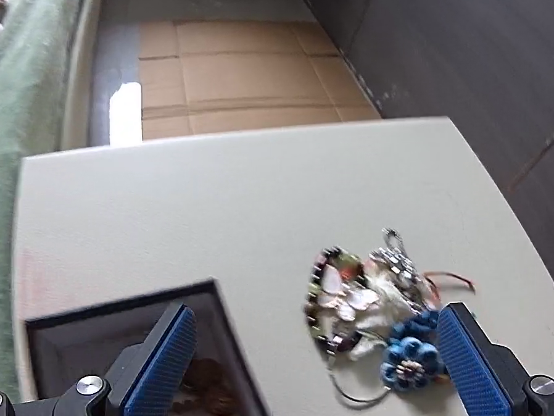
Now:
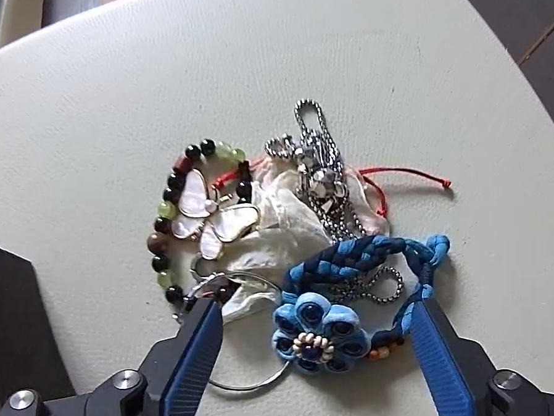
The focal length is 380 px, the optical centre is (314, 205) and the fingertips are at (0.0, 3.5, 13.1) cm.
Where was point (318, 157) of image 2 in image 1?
[403, 264]
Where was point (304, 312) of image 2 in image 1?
[408, 348]
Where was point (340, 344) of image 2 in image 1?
[427, 367]
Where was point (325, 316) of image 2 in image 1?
[420, 349]
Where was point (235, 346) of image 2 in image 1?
[356, 374]
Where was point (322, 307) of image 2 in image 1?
[419, 344]
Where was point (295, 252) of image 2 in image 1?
[395, 317]
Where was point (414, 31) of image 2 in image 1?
[446, 184]
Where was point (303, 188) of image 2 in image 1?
[396, 281]
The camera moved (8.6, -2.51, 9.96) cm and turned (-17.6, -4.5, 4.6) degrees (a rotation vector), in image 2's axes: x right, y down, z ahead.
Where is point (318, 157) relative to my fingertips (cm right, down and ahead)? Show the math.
In image 1: (403, 264)
Lens distortion: small
With the camera's turn undone = (403, 264) rotated by (17.6, 4.5, -4.6) degrees = (435, 138)
Shift in x = 435 - 318 = 117 px
Pixels from centre = 435 - 314 = 121 px
Depth = (focal length * move right - pixels from centre * move ahead) / shift = (380 * 8.6 - 121 * 9.96) / 117 = (3268 - 1205.16) / 117 = 2062.84 / 117 = 17.6 cm
Right of the camera = (x - centre x) * depth / focal length = (318 - 314) * 17.6 / 380 = 0.2 cm
Down from the camera = (y - centre y) * depth / focal length = (157 - 205) * 17.6 / 380 = -2.2 cm
Offset = (right, down, depth) - fingertips = (0.2, -2.2, 17.6) - (0.0, 3.5, 13.1) = (0.2, -5.7, 4.5) cm
Would closing now pinch that exact spot? no
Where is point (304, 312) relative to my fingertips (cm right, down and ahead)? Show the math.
In image 1: (408, 348)
Lens distortion: too large to triangulate
Depth by eye ≈ 13.6 cm
Right of the camera = (x - centre x) * depth / focal length = (304 - 314) * 13.6 / 380 = -0.4 cm
Down from the camera = (y - centre y) * depth / focal length = (312 - 205) * 13.6 / 380 = 3.8 cm
Offset = (right, down, depth) - fingertips = (-0.4, 3.8, 13.6) - (0.0, 3.5, 13.1) = (-0.4, 0.3, 0.5) cm
Would closing now pinch that exact spot? yes
